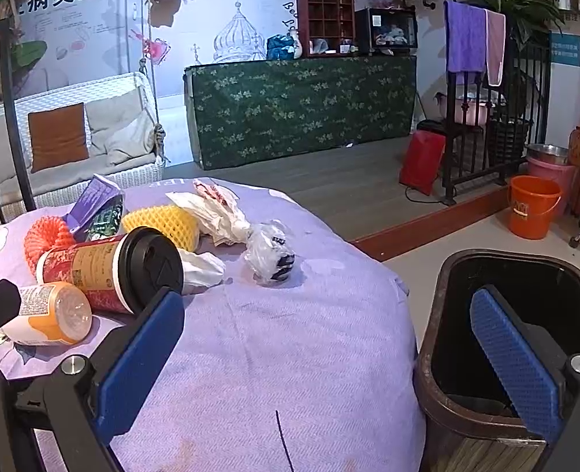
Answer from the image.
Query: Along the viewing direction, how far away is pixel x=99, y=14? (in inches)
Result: approx. 81.2in
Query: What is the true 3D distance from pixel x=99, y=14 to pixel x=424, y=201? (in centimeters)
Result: approx. 267.9cm
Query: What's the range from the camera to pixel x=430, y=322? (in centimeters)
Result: approx. 35.2cm
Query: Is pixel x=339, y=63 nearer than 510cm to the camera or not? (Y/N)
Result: Y
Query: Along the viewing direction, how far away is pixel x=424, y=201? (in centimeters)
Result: approx. 175.8cm
